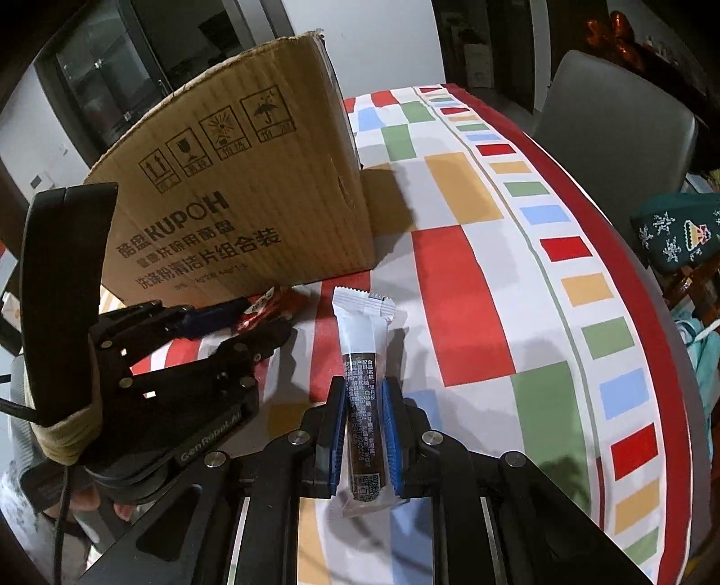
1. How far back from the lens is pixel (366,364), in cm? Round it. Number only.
12
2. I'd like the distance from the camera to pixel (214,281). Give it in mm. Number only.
175
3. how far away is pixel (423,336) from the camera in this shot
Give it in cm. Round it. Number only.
15
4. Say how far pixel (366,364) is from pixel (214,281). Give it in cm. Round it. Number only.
13
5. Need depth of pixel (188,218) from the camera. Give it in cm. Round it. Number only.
12
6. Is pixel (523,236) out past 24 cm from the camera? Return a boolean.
False
